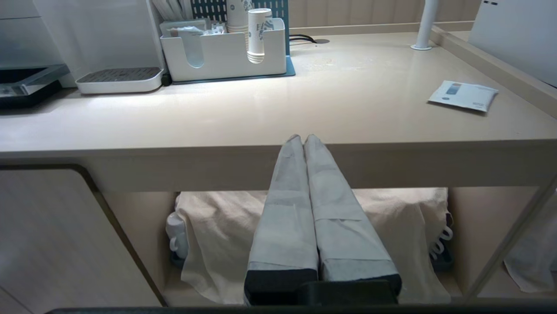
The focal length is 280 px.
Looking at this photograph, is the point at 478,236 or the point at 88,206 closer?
the point at 88,206

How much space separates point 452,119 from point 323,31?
638mm

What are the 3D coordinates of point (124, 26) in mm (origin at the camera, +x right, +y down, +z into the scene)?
(-351, -309, 649)

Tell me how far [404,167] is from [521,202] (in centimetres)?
27.6

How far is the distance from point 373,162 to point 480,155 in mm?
168

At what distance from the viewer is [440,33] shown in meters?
0.831

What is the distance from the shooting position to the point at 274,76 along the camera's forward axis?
686 mm

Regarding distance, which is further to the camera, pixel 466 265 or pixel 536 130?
pixel 466 265

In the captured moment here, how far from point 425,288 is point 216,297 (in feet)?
1.813

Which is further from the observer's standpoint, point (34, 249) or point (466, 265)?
point (466, 265)

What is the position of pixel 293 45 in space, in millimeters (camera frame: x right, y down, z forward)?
(53, -366, 898)

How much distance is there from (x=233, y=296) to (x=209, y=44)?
646 millimetres

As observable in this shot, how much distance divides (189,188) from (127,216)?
0.684 feet

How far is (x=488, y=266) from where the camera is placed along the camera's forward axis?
2.114ft

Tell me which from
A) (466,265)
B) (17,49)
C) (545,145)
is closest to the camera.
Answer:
(545,145)

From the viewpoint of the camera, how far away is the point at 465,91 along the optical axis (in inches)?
21.74

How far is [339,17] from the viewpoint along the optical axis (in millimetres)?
973

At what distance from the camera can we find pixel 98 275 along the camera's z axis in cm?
69.9

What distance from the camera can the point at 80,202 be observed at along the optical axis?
53.7cm

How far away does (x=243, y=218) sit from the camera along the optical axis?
2.498ft

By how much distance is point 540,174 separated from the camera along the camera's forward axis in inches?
18.55

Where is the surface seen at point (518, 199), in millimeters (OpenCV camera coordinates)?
(467, 75, 538)

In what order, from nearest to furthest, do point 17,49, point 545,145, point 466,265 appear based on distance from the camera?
point 545,145, point 17,49, point 466,265
